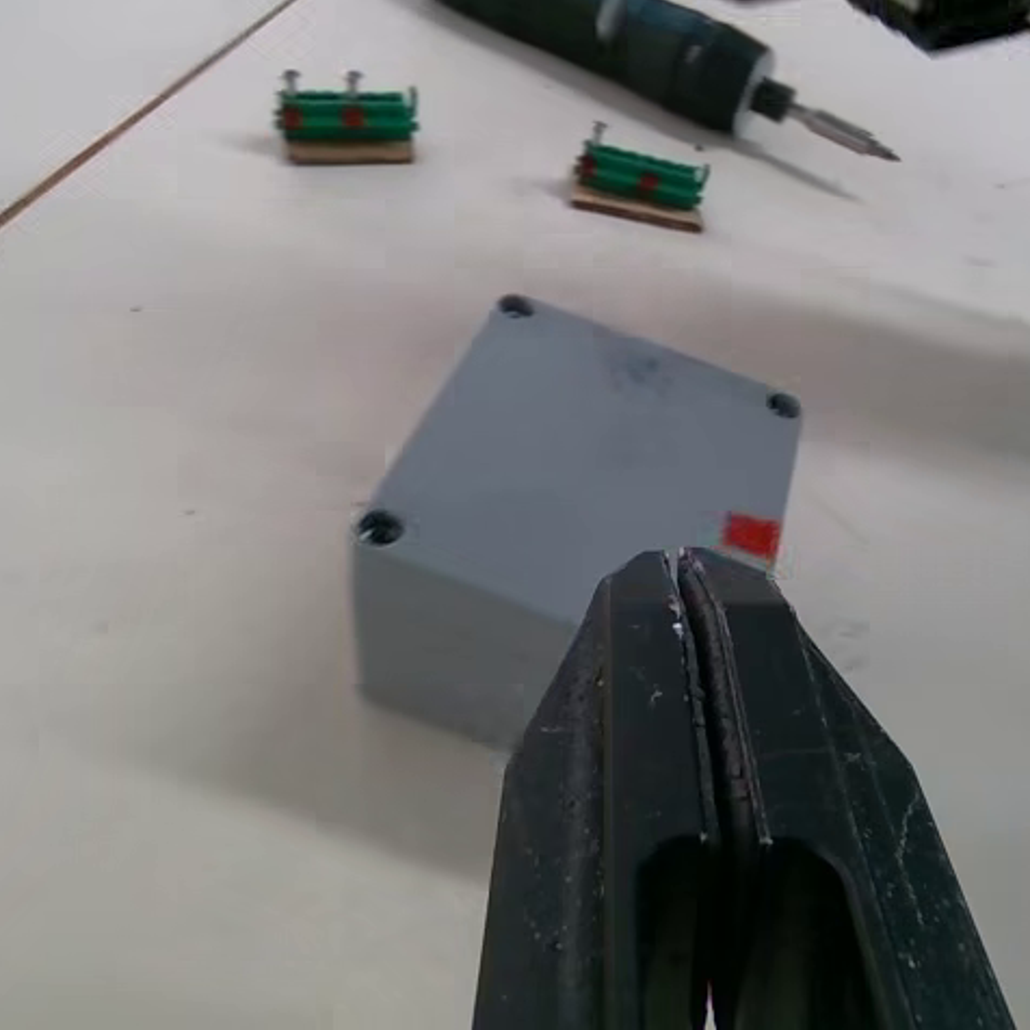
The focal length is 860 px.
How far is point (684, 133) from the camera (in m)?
0.361
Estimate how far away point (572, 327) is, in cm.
18.2
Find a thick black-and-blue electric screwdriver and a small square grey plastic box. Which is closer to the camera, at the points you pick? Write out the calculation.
Thick black-and-blue electric screwdriver: pixel (628, 37), depth ~ 35.1 cm
Small square grey plastic box: pixel (570, 498), depth ~ 15.1 cm
Comparison: 15.1 < 35.1
Closer: small square grey plastic box
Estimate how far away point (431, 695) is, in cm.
16.7
